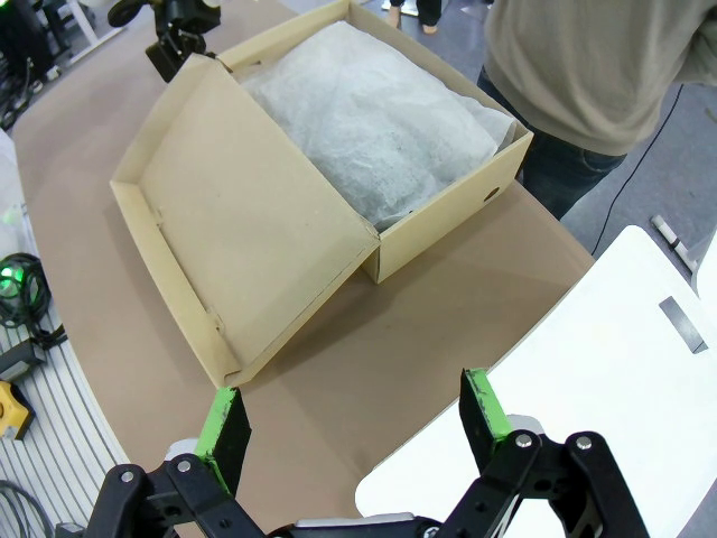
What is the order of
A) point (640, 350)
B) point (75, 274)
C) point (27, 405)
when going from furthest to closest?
point (27, 405) → point (75, 274) → point (640, 350)

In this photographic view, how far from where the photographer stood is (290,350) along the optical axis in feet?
1.41

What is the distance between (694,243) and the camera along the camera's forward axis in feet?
4.70

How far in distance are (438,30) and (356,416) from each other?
7.367 ft

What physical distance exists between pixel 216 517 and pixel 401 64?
480mm

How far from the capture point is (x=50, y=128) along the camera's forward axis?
57.8 cm

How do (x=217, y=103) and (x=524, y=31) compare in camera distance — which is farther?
(x=524, y=31)

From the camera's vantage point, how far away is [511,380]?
0.28 m

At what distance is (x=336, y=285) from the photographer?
14.32 inches

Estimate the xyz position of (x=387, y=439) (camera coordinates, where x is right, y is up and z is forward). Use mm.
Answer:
(29, -167, 393)

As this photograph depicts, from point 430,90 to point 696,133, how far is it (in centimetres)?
240.2

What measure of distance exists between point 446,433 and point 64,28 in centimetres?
342.4

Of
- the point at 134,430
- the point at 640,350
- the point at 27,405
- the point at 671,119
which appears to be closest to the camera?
the point at 640,350

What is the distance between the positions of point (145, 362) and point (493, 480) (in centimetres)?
44.8

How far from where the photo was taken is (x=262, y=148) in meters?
0.40

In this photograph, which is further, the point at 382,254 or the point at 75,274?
the point at 75,274

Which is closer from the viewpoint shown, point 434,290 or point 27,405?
point 434,290

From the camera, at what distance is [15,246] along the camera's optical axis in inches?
23.77

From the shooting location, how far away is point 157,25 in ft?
1.37

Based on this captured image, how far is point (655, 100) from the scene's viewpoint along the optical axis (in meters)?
0.43

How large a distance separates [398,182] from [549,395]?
27.5cm

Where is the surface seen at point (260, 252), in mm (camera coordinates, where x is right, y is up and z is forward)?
(-101, 25, 405)

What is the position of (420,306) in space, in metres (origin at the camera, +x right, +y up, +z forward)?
(0.068, -0.032, 0.443)
